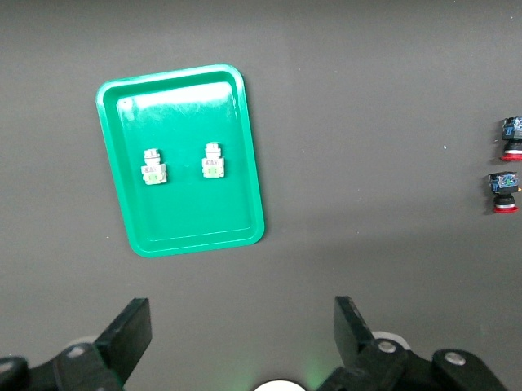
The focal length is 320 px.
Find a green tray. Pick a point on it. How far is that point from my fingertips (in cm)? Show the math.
Where the fingertips would meet: at (243, 318), depth: about 16.4 cm
Green tray: at (174, 112), depth: about 58.3 cm
Forward = object depth - fingertip depth = 58.3 - 16.4 = 41.9 cm
Right of the fingertips: about -15.3 cm
Down from the fingertips: about -22.3 cm
Distance = sqrt(forward^2 + right^2 + down^2) = sqrt(41.9^2 + (-15.3)^2 + (-22.3)^2) = 49.9 cm
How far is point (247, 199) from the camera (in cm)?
61.6
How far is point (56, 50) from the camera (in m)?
0.56
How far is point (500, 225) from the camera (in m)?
0.62
